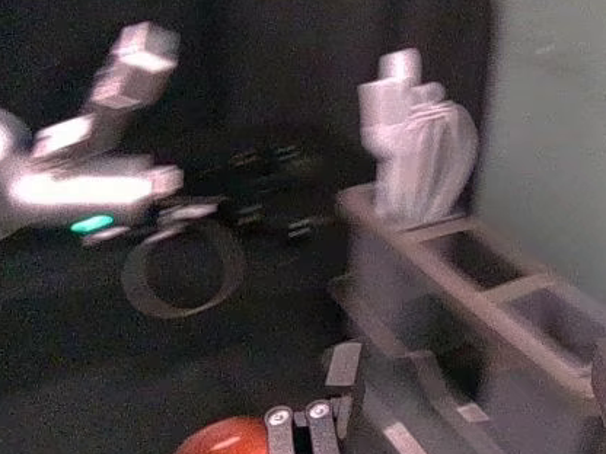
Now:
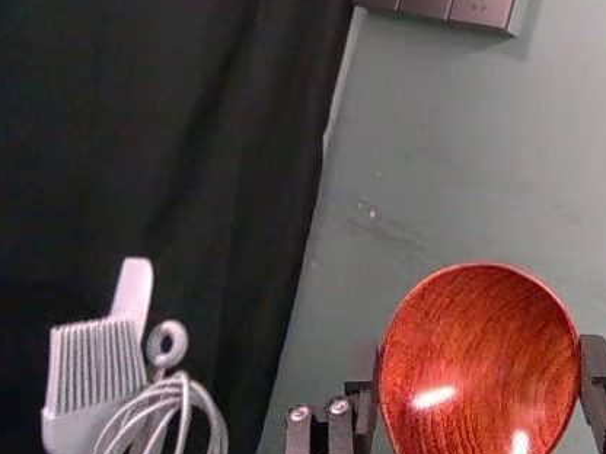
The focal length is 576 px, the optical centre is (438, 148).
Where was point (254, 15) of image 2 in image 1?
out of view
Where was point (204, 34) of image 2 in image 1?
out of view
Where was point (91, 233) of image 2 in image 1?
[324, 82]
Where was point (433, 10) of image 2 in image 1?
out of view
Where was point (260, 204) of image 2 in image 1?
[445, 50]
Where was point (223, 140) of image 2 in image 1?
out of view
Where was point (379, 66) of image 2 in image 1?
out of view
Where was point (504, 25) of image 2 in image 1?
out of view
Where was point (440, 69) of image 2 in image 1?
out of view
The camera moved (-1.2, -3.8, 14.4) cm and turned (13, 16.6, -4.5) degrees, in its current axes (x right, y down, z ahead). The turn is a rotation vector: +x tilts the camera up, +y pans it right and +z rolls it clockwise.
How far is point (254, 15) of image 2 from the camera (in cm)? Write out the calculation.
Same point in image 1: out of view, so can't triangulate
Depth by eye ≈ 82.1 cm
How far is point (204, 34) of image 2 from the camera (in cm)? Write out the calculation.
Same point in image 1: out of view, so can't triangulate
Depth by eye ≈ 77.6 cm
